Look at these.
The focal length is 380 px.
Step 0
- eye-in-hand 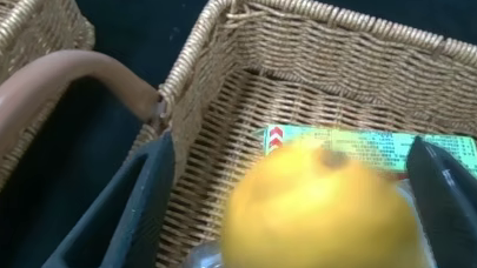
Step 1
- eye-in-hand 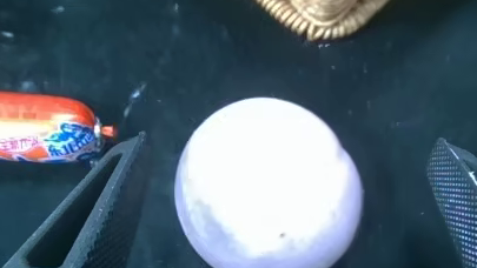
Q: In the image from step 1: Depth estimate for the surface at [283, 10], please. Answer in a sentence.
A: The surface at [283, 10] sits about 17.2 cm away.
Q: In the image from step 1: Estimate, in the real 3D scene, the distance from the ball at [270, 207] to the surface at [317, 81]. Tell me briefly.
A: Just about 7.6 cm.
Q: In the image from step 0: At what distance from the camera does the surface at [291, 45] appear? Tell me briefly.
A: Estimated at 24.8 cm.
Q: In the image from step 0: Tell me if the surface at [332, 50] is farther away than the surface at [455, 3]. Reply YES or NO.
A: NO
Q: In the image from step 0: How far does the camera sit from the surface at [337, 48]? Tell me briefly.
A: 23.9 cm from the camera.
